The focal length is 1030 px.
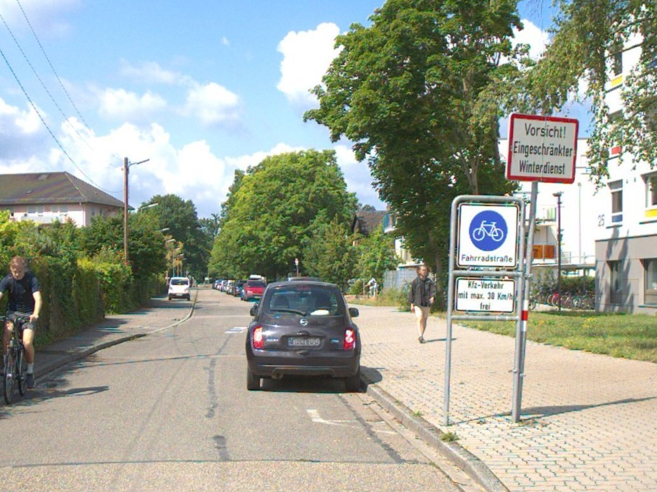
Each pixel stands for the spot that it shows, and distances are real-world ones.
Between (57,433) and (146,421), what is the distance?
110 cm

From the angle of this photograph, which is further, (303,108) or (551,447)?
(303,108)

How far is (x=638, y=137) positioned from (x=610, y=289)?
26937mm

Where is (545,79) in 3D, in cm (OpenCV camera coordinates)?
(342, -252, 1675)

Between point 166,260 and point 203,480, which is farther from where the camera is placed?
point 166,260

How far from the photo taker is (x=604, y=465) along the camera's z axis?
8096 millimetres

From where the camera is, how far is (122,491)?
727 centimetres

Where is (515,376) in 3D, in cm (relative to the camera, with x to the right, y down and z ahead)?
(260, 174, 1452)

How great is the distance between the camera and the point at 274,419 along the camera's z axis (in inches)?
443

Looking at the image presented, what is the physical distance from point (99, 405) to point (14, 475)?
4930mm

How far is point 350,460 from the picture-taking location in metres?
8.61

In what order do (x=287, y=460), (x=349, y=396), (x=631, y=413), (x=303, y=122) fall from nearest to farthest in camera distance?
1. (x=287, y=460)
2. (x=631, y=413)
3. (x=349, y=396)
4. (x=303, y=122)

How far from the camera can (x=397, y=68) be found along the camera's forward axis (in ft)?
115

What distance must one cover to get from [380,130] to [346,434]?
26.8 metres

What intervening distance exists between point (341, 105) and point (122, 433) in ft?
105

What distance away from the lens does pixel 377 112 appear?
115 ft

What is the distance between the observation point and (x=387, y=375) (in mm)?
15454

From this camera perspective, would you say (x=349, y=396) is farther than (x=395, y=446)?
Yes

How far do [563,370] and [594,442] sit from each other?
21.4ft

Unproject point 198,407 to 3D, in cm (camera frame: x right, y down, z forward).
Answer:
(-156, 185, 1221)

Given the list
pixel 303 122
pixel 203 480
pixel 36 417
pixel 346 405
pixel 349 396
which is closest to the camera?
pixel 203 480

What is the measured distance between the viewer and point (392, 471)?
809cm

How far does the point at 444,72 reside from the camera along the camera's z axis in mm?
34808
